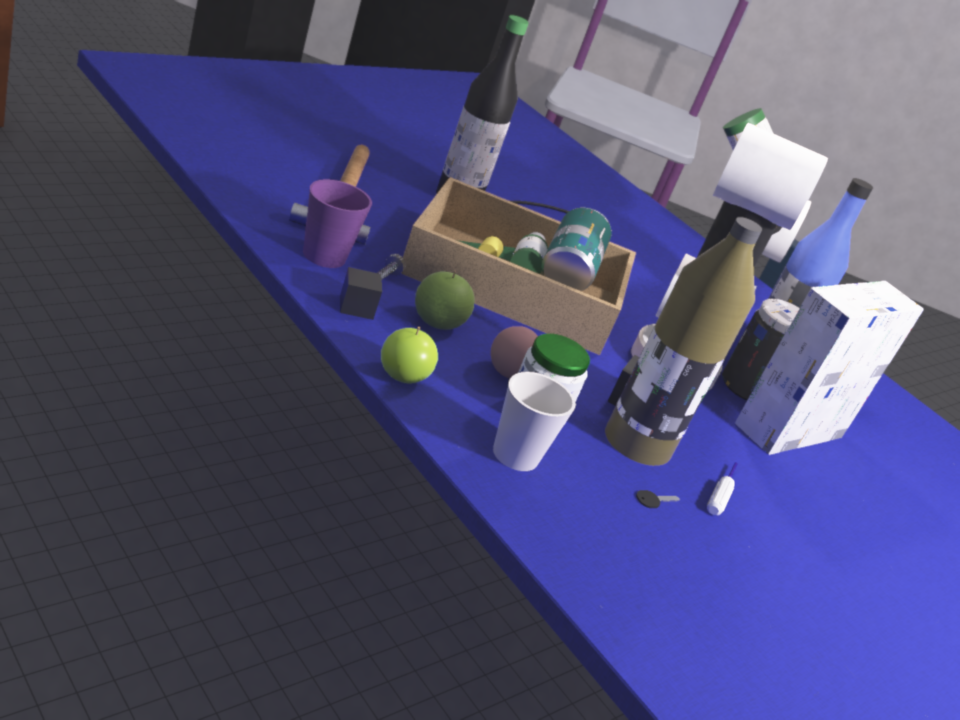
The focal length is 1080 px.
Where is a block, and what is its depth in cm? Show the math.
Location: (360, 293)
Edges: (356, 316), (366, 271)
Apparent span = √((366 − 356)² + (316 − 271)²) = 46 px
Actual span ≈ 5.8 cm
Depth = focal length × actual span ÷ apparent span = 1080 × 5.8 ÷ 46 = 136.2 cm
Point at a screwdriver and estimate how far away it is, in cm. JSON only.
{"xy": [721, 494], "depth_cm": 125.7}
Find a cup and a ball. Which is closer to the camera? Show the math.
Cup: pixel (529, 425), depth ≈ 115.7 cm
Ball: pixel (511, 349), depth ≈ 130.9 cm
Depths: 115.7 < 130.9
Closer: cup
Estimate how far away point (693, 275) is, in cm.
118.3
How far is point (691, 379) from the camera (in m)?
1.223
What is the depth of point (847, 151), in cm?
370.4
